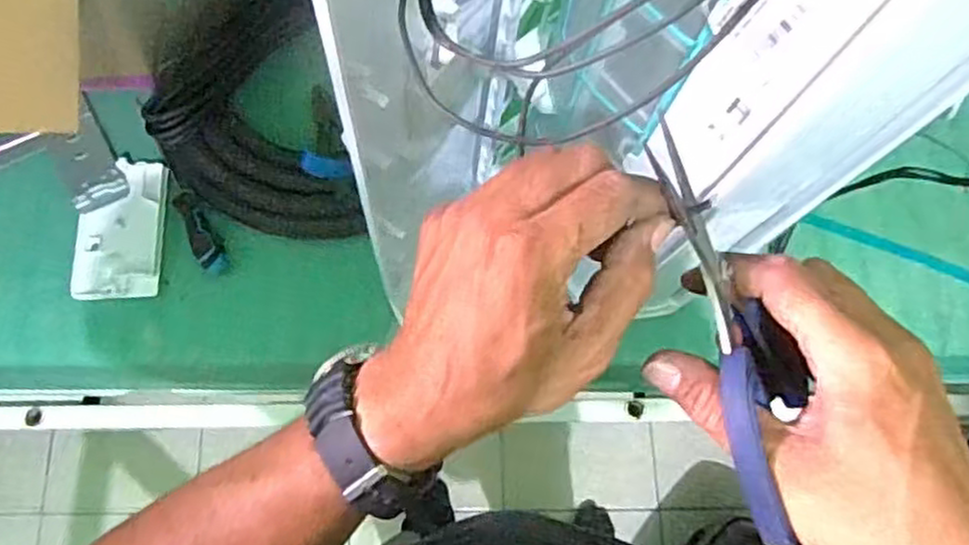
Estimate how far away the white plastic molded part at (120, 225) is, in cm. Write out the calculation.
Edges: (125, 157), (108, 300)
Physical span: about 16.4 cm
Span in the image = sqrt((125 - 108)^2 + (300 - 157)^2) = 144 px
Focal length: about 730 px
Depth = focal length * physical span / span in the image = 730 * 16.4 / 144 = 83.1 cm
